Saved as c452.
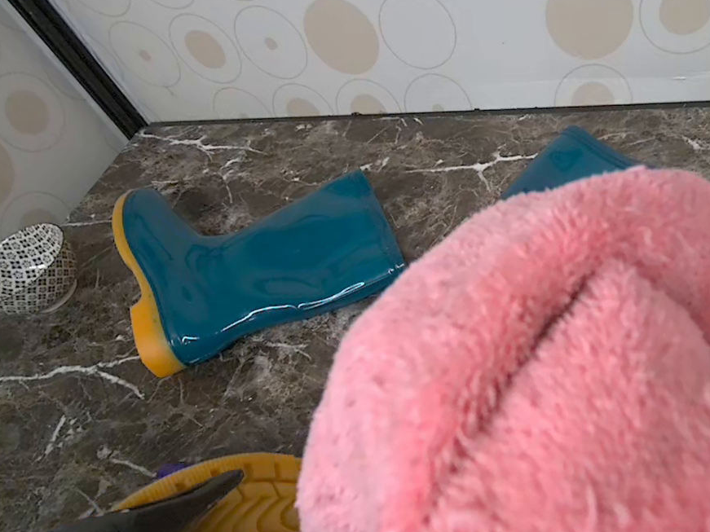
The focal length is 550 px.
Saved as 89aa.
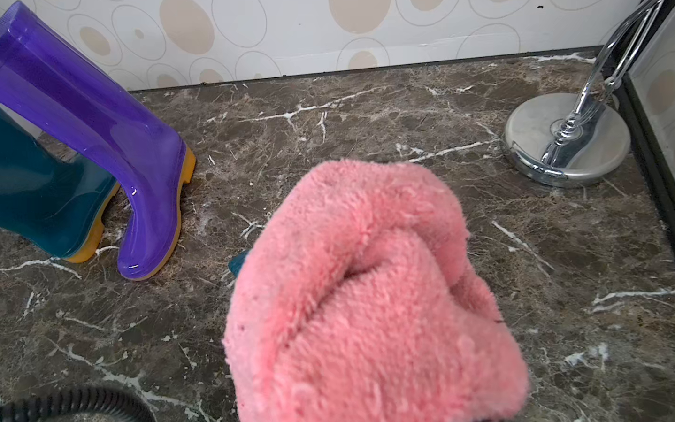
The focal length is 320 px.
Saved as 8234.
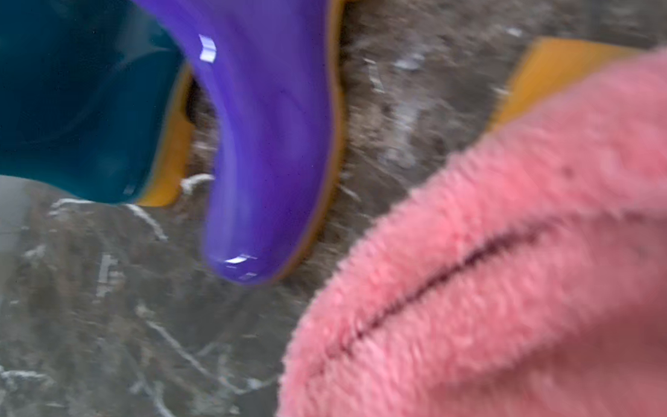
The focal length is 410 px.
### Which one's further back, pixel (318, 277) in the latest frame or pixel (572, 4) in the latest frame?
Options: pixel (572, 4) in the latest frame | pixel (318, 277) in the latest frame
pixel (318, 277) in the latest frame

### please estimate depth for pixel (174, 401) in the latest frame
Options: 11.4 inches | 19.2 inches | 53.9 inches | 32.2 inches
11.4 inches

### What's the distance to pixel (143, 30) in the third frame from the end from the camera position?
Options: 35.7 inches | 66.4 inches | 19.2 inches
35.7 inches

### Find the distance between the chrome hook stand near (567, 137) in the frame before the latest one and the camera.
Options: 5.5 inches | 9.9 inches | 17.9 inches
17.9 inches

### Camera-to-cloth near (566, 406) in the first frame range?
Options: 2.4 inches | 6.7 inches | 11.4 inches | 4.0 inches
2.4 inches

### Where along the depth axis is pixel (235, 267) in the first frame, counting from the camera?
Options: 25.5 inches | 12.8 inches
25.5 inches

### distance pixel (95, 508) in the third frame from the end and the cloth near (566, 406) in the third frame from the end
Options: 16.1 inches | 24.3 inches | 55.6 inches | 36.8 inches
24.3 inches

